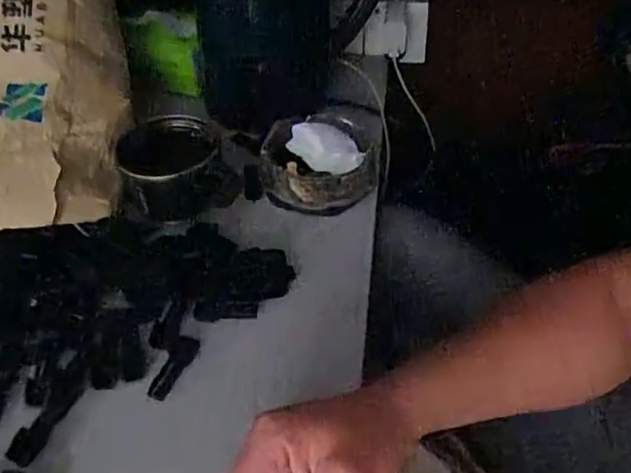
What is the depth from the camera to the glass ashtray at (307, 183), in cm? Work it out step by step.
Edges: (258, 158), (379, 158)
Real span parallel to the image plane ≈ 12.3 cm
Span in pixels = 379 - 258 = 121 px
Focal length ≈ 570 px
Depth = focal length * real span / span in pixels = 570 * 12.3 / 121 = 57.9 cm
